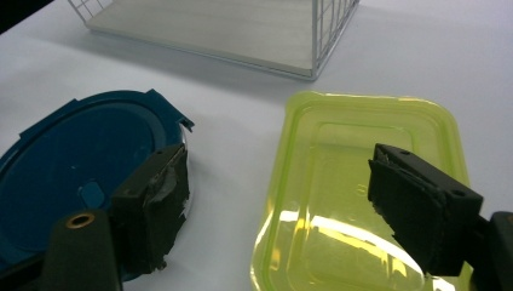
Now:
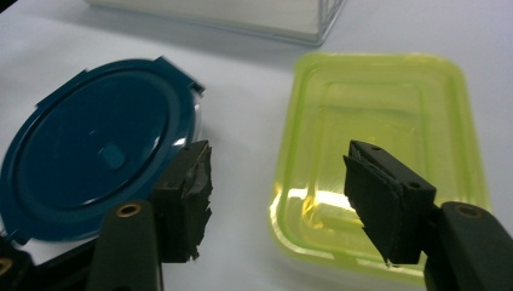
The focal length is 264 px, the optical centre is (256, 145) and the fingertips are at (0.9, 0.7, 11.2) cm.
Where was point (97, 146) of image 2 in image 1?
[76, 182]
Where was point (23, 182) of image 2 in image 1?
out of view
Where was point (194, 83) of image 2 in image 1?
[183, 118]
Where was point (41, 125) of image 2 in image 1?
[22, 157]
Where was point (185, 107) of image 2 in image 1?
[172, 142]
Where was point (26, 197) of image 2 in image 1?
out of view
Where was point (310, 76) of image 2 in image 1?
[302, 114]
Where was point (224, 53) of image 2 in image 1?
[218, 84]
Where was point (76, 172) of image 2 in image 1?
[50, 211]
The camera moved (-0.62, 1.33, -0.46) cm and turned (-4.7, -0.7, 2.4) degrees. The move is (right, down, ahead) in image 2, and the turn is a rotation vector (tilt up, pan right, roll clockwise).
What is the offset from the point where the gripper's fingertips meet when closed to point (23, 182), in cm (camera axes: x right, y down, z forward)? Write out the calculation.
Match in image 1: out of view, so can't triangulate
Depth ≈ 18.7 cm
Right of the camera ≈ -16.7 cm
Down from the camera ≈ 2.7 cm
Offset = (right, down, depth) - fingertips = (-16.7, 2.7, 18.7) - (0.9, 0.7, 11.2) = (-17.6, 2.0, 7.5) cm
Is that point where the fingertips would close? no
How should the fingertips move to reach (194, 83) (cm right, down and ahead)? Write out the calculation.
Match in image 1: (183, 118)
Lens distortion: small
Without the rotation = (183, 118) rotated by (4.7, 0.7, -2.4) degrees = (184, 99)
Disparity in y = 99 - 83 = 16 px
Pixels from centre = 99 - 145 = -46 px
Depth = (focal length * move down - pixels from centre * move ahead) / disparity = (264 * 1.33 - (-46) * (-0.46)) / 16 = (351.12 - 21.16) / 16 = 329.96 / 16 = 20.6 cm
Right of the camera = (x - centre x) * depth / focal length = (194 - 256) * 20.6 / 264 = -4.8 cm
Down from the camera = (y - centre y) * depth / focal length = (83 - 145) * 20.6 / 264 = -4.8 cm
Offset = (right, down, depth) - fingertips = (-4.8, -4.8, 20.6) - (0.9, 0.7, 11.2) = (-5.7, -5.5, 9.4) cm
Is that point where the fingertips would close? no
